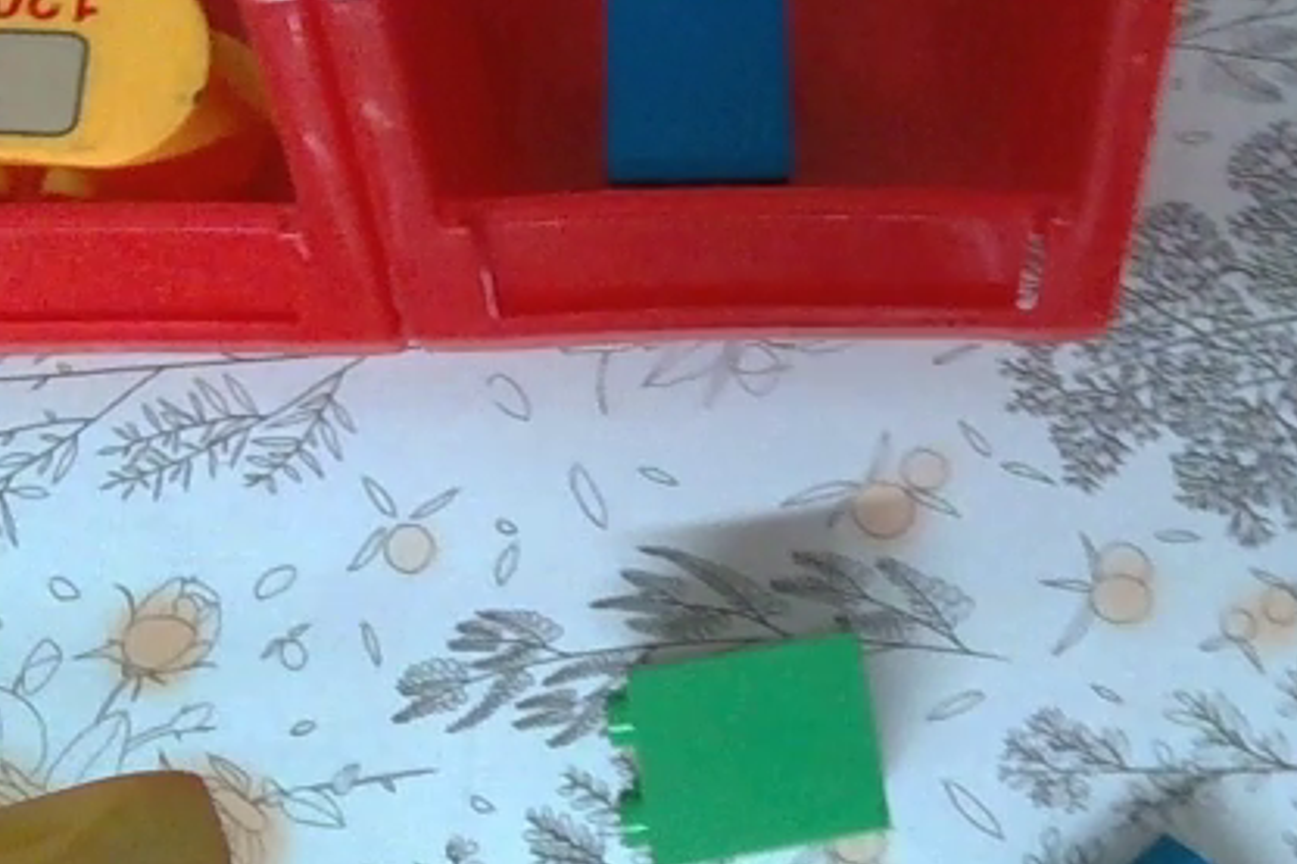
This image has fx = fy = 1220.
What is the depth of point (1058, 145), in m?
0.20
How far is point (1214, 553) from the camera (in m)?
0.23
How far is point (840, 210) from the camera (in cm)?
19.6
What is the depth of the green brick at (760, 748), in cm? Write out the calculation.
Real size ≈ 3.8 cm
Opposite edges: (639, 770), (875, 729)
Size in the image = √((875 − 639)² + (770 − 729)²) = 240 px
Depth = focal length × real size ÷ size in the image = 1220 × 3.8 ÷ 240 = 19.3 cm
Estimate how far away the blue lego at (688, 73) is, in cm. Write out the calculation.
Real size ≈ 3.1 cm
Opposite edges: (610, 77), (788, 70)
Size in the image = √((788 − 610)² + (77 − 70)²) = 178 px
Depth = focal length × real size ÷ size in the image = 1220 × 3.1 ÷ 178 = 21.2 cm
